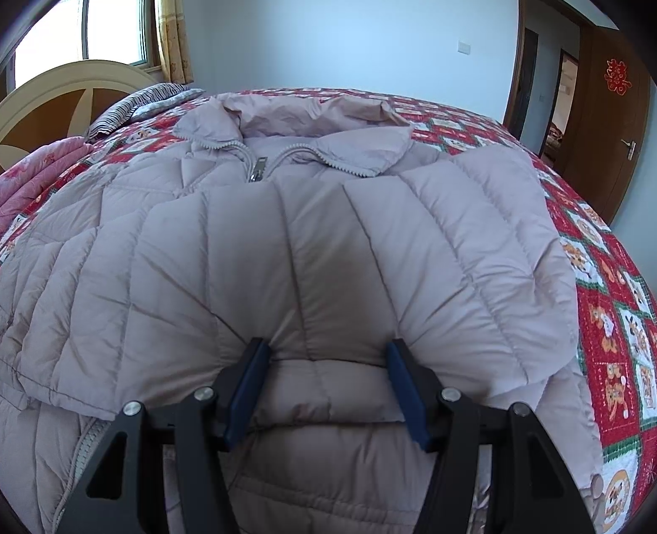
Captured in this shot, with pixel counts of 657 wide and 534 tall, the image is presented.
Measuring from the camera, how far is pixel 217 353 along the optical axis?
0.306ft

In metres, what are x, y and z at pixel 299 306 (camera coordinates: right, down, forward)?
(-0.013, 0.017, 0.110)

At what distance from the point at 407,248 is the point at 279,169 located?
0.16 m

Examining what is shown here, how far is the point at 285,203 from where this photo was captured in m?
0.14

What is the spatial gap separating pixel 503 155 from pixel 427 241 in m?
0.12

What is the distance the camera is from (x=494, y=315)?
98mm

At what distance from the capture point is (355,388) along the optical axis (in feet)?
0.30

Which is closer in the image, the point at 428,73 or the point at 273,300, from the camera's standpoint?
the point at 273,300

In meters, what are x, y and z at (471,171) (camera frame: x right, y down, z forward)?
(0.106, -0.072, 0.161)

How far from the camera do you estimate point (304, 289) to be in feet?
0.37

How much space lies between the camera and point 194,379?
84 mm

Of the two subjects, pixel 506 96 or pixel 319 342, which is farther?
pixel 506 96

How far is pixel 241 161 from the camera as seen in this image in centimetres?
24.1

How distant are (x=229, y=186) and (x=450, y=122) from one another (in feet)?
2.08

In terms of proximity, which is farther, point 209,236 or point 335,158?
point 335,158

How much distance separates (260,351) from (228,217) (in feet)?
0.26

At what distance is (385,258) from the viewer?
0.12 metres
